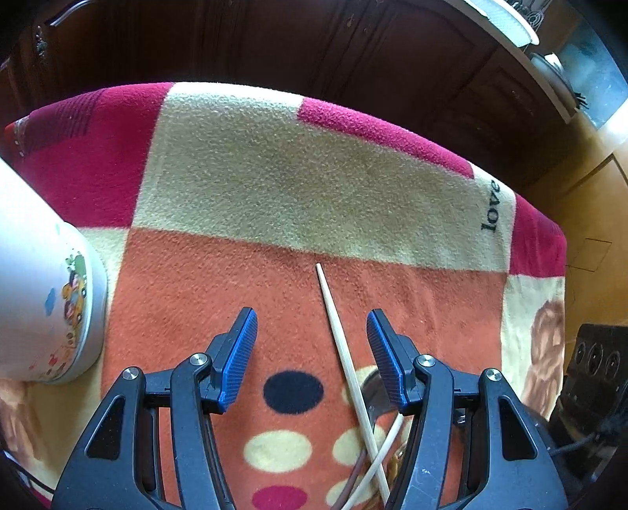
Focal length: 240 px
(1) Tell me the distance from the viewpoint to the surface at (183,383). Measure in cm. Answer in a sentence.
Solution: I'd say 6.3 centimeters.
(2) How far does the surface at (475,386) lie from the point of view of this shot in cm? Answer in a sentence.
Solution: The camera is 6.5 centimeters from the surface at (475,386).
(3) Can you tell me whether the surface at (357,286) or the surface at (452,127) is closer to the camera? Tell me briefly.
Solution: The surface at (357,286), by the look of it.
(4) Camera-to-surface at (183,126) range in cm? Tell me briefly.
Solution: About 12.5 centimeters from the camera.
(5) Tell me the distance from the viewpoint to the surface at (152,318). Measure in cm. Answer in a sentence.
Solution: I'd estimate 11.8 centimeters.
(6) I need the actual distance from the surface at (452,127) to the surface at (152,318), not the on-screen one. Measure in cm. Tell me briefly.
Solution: Approximately 102.6 centimeters.
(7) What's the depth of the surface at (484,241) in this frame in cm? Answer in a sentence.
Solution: That's 18.9 centimeters.
